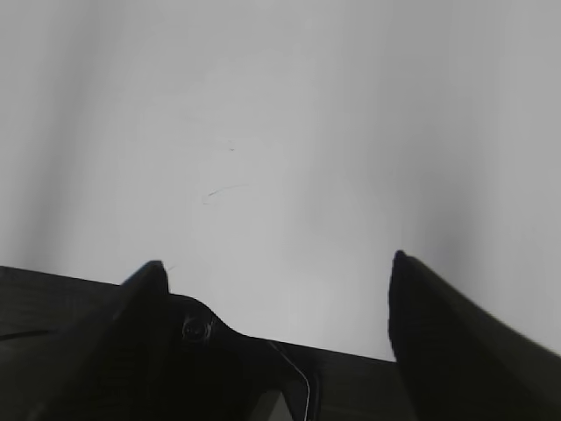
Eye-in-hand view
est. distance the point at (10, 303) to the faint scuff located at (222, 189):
94.1 cm.
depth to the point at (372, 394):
115.3 cm.
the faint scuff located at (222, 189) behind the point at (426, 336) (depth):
31.2 cm.
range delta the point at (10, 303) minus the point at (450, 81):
66.8 cm.
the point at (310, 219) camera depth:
39.2 cm.
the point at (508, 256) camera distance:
36.7 cm.
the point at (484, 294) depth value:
36.4 cm.
